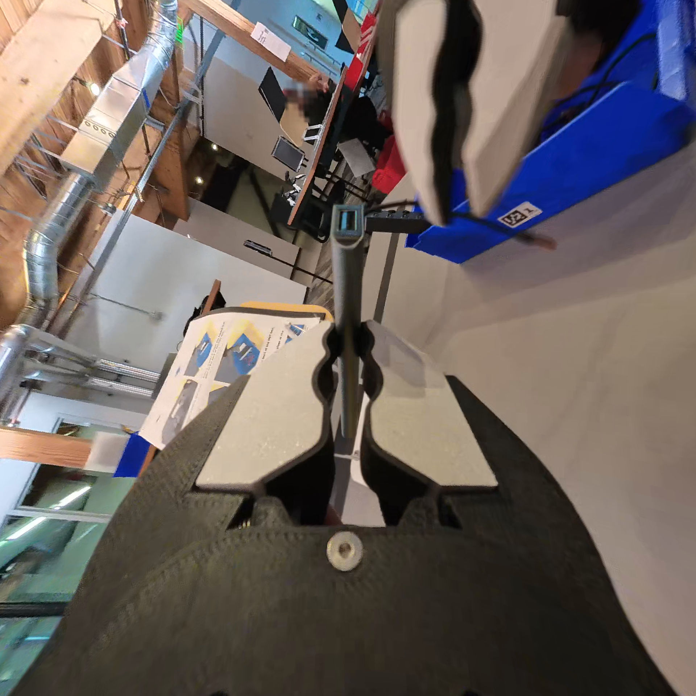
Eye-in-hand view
(1) From the camera, how far is the surface at (620, 10)? Answer in millimetres.
Solution: 105 mm from the camera.
(2) What's the depth of the surface at (680, 552) in this frame? Answer in millimetres.
Solution: Estimated at 190 mm.
(3) Along the viewing direction, how far away is the surface at (77, 308)? Answer in millimetres.
Solution: Its depth is about 3753 mm.
(4) How far back from the lens is the surface at (520, 579)? Answer in millimetres.
Solution: I'd say 46 mm.
(5) which is deeper the surface at (61, 534) or the surface at (573, 188)
Solution: The surface at (61, 534) is further away.
(6) What's the depth of the surface at (301, 340) in this frame? Answer in millimetres.
Solution: Roughly 111 mm from the viewpoint.
